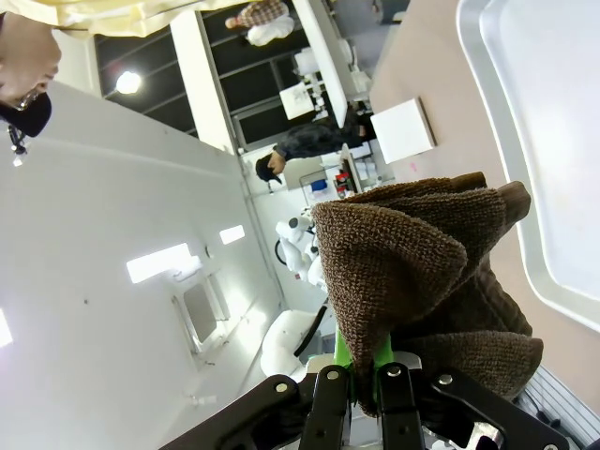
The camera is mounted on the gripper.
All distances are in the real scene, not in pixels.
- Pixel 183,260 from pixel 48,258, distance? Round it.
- I'd say 64 inches.
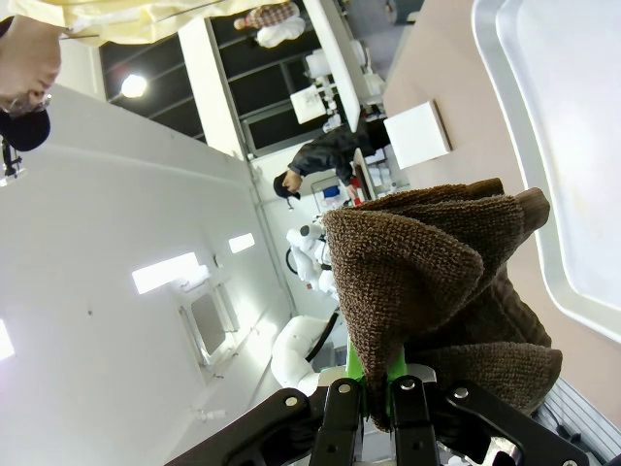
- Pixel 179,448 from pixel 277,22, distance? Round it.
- I'd say 213 inches.
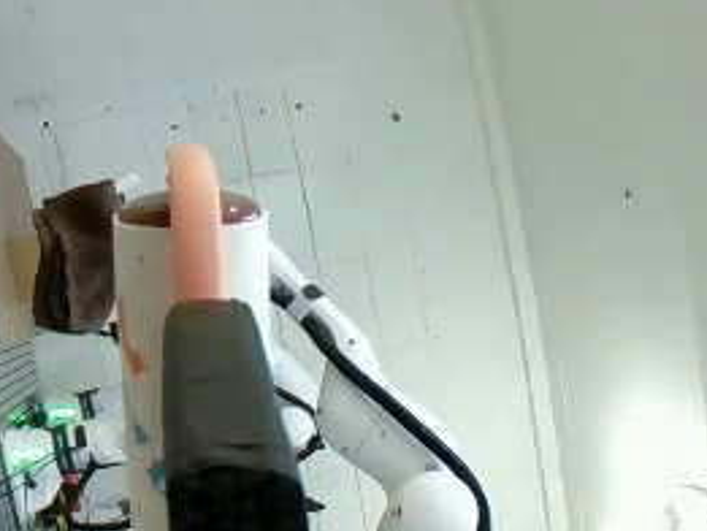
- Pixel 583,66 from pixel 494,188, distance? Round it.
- I'd say 38 inches.
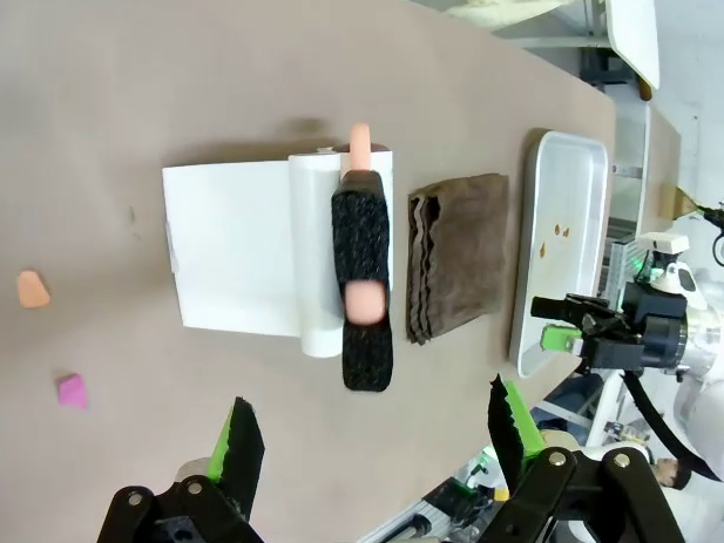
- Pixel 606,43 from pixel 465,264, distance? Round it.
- I'd say 42 inches.
